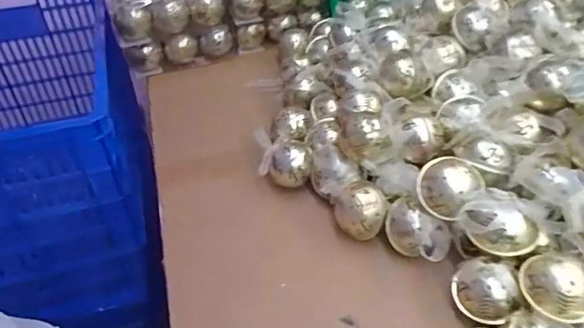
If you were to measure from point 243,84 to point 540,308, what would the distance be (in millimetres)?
499

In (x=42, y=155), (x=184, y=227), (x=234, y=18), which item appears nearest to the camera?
(x=184, y=227)

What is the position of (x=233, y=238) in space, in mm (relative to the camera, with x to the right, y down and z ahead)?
(-64, 81, 552)

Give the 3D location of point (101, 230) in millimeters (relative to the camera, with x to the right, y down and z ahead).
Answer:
(-304, 106, 805)

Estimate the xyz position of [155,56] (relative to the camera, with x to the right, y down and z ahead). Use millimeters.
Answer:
(-219, -173, 812)

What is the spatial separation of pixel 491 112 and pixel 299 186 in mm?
223

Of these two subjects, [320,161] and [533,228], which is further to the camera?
[320,161]

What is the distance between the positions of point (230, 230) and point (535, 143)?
329 mm

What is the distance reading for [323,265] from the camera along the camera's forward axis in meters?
0.517

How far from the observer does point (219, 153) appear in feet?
2.132

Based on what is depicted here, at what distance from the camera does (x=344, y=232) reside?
1.773ft

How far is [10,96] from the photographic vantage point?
4.155ft

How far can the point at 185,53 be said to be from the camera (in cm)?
82.8

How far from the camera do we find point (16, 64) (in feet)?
4.030

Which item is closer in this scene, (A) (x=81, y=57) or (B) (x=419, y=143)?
(B) (x=419, y=143)

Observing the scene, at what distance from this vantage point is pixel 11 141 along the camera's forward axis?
0.664 meters

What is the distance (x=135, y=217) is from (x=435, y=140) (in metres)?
0.504

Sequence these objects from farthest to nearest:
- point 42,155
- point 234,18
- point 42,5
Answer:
1. point 42,5
2. point 234,18
3. point 42,155

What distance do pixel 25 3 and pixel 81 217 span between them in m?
0.647

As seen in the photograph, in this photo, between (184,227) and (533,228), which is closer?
(533,228)

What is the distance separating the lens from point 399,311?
18.55 inches

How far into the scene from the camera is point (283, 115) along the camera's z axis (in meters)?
0.624

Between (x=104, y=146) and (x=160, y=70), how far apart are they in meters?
0.177
